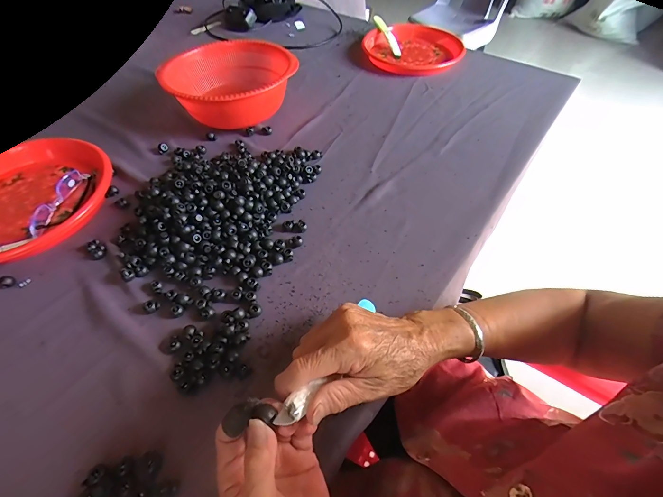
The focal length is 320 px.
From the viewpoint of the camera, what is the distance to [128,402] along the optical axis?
323 mm

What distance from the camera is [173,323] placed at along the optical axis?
373 millimetres

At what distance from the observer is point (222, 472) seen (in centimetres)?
23.1

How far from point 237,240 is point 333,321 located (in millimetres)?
214

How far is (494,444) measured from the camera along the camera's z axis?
11.32 inches

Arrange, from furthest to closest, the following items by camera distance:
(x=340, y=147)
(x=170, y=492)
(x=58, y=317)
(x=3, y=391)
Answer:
(x=340, y=147)
(x=58, y=317)
(x=3, y=391)
(x=170, y=492)

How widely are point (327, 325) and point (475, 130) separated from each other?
46.9 centimetres

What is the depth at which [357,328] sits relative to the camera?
248mm

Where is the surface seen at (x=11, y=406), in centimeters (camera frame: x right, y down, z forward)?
(-32.8, 16.2, 32.4)

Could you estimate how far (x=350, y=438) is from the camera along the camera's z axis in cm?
31.4

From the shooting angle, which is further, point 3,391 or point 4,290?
point 4,290

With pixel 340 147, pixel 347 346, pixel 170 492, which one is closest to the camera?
pixel 347 346

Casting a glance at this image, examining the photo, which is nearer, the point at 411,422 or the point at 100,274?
the point at 411,422

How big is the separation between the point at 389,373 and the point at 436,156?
15.91 inches

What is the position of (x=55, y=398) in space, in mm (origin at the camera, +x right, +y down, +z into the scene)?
(-286, 155, 328)

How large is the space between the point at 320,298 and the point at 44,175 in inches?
19.64

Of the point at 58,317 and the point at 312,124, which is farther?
the point at 312,124

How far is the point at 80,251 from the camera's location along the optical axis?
428mm

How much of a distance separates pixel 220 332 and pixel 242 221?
15.0cm

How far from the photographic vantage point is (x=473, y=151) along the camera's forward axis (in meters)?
0.559

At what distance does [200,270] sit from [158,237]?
7.1cm

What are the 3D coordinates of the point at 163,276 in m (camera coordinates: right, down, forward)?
(-0.215, 0.035, 0.404)

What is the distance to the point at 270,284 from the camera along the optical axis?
403 millimetres
